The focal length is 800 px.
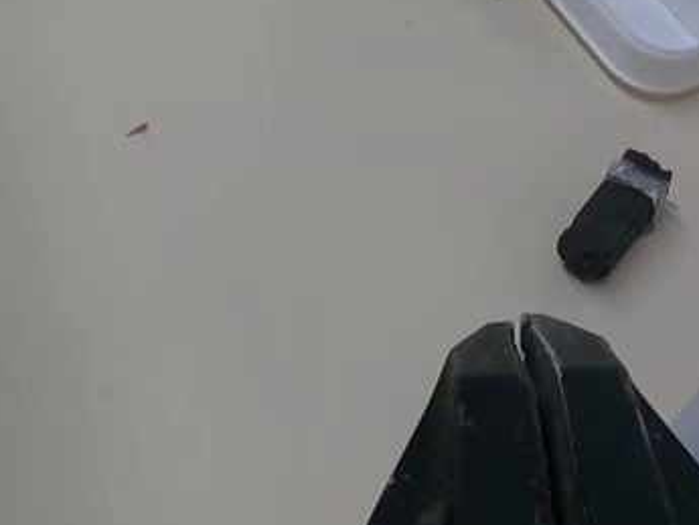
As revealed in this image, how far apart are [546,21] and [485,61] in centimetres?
3.1

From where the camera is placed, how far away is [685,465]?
0.066 metres

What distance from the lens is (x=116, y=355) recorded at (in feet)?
0.665

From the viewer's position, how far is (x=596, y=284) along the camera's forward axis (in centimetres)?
21.3

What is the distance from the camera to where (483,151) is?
0.780 ft

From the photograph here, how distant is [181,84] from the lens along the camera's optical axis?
249 millimetres

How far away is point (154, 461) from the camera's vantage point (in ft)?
0.621

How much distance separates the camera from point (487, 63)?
0.257 m

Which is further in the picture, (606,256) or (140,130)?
(140,130)

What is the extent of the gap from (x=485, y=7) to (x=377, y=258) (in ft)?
0.364

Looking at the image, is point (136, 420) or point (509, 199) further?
point (509, 199)

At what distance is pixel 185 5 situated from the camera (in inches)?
10.59

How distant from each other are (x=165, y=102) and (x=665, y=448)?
0.206m

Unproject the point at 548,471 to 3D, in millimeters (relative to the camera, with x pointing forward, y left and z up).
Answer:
(68, -17, -18)

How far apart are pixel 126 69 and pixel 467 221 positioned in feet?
0.377

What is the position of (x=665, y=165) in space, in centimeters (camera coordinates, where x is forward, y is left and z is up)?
(23.6, -9.7, 3.0)

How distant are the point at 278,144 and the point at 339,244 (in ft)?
0.126

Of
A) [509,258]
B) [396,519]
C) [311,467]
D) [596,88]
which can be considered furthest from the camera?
[596,88]

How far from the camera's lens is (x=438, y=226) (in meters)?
0.223

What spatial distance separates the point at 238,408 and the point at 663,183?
0.423 ft

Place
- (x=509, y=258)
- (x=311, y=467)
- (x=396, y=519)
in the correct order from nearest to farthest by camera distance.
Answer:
(x=396, y=519) < (x=311, y=467) < (x=509, y=258)

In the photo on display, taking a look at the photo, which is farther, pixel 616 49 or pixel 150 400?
pixel 616 49

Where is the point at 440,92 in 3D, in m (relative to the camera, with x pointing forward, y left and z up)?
(0.250, -0.029, 0.054)
